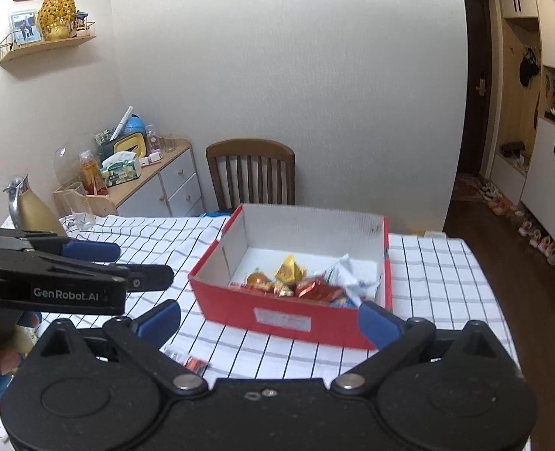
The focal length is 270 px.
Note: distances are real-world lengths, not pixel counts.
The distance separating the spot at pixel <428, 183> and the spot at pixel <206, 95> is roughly 1.092 meters.
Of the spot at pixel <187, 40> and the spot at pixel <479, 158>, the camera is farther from the spot at pixel <479, 158>.
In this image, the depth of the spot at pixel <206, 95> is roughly 1.104 meters.
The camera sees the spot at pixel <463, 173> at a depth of 2.449 meters.
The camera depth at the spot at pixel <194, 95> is 1.107 meters.
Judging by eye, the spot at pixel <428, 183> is 1.143 meters from the camera.
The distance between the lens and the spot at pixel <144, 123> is 1.207 meters.
